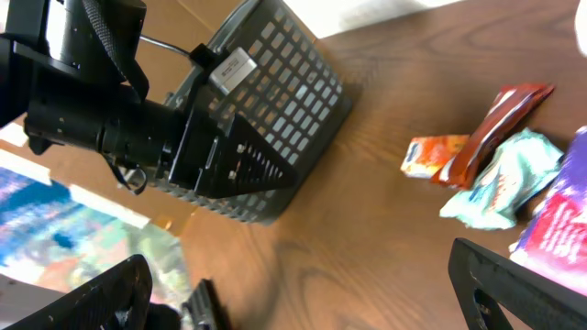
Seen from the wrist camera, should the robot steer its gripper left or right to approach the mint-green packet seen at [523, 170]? right
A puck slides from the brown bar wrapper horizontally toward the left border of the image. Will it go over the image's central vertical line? yes
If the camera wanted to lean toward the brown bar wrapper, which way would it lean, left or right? right
